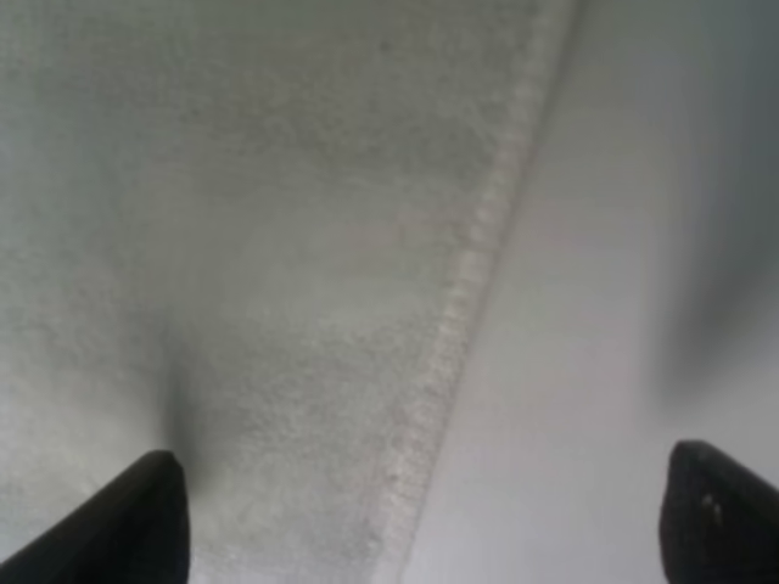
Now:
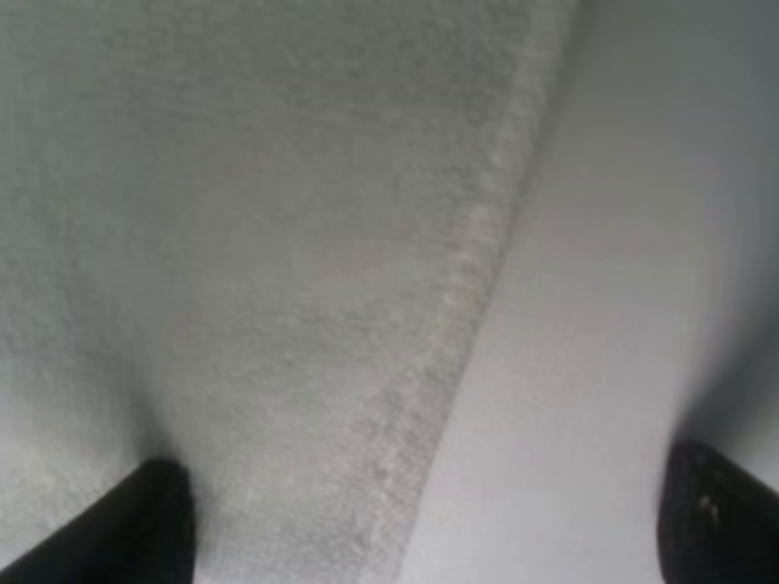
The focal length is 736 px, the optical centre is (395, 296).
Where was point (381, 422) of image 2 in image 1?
[388, 435]
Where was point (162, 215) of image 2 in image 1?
[214, 257]
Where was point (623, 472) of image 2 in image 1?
[587, 479]
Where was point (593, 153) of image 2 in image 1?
[558, 213]
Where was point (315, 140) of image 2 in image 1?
[340, 199]
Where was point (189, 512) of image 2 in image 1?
on the gripper
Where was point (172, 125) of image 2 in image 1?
[228, 186]
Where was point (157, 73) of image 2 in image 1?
[219, 146]
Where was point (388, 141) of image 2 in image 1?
[398, 201]
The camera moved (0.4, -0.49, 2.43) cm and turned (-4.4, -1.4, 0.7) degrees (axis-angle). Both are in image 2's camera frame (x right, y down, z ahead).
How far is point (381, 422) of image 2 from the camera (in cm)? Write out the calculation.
Same point in image 1: (388, 435)
Lens distortion: small
Without the rotation = (388, 435) rotated by (4.4, 1.4, -0.7) degrees = (407, 377)
Shift in y = 377 − 422 = -45 px
Pixels from centre = 377 − 296 = 81 px
Depth = (focal length × move down − pixels from centre × move ahead) ÷ shift = (736 × (-0.49) − 81 × 2.43) ÷ (-45) = (-360.64 − 196.83) ÷ (-45) = -557.47 ÷ (-45) = 12.4 cm
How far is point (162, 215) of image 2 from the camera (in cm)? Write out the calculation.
Same point in image 1: (214, 257)
Lens distortion: small
Without the rotation = (214, 257) rotated by (4.4, 1.4, -0.7) degrees = (231, 202)
Shift in x = 231 − 162 = 69 px
Pixels from centre = 231 − 395 = -164 px
Depth = (focal length × move right − pixels from centre × move ahead) ÷ shift = (736 × 0.4 − (-164) × 2.43) ÷ 69 = (294.4 − (-398.52)) ÷ 69 = 692.92 ÷ 69 = 10.0 cm
